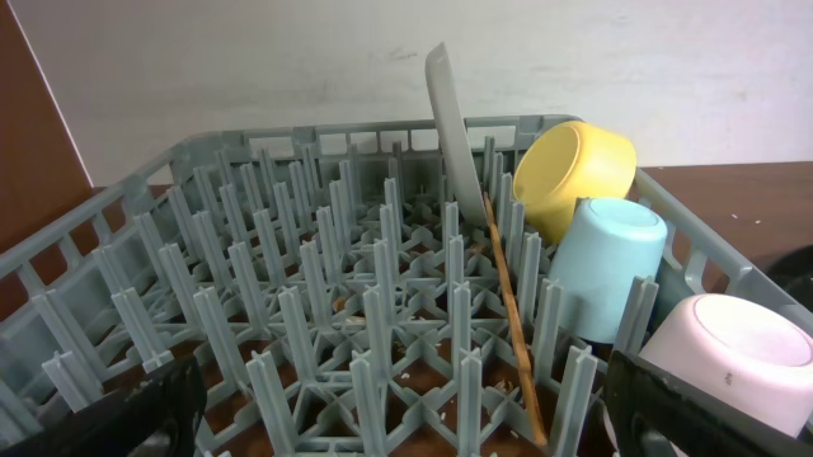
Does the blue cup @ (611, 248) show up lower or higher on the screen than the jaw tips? higher
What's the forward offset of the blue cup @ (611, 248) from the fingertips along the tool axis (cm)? 15.9
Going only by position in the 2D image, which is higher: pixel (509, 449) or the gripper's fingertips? the gripper's fingertips
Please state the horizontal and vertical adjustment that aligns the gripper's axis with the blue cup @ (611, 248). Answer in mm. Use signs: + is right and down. (130, 54)
